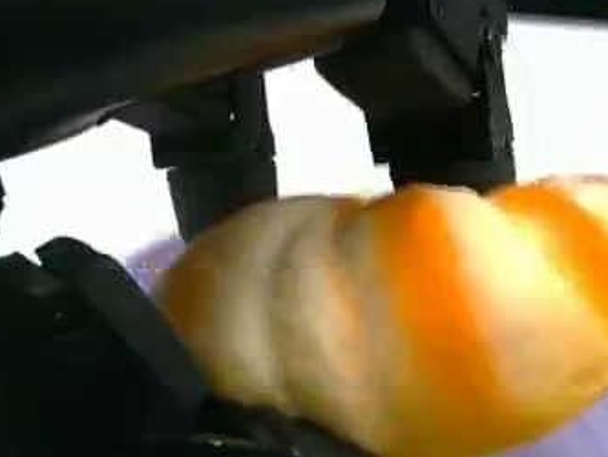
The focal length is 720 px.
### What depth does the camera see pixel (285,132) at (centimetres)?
36.1

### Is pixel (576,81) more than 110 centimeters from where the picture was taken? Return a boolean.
false

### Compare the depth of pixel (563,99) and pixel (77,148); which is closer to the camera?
pixel (77,148)

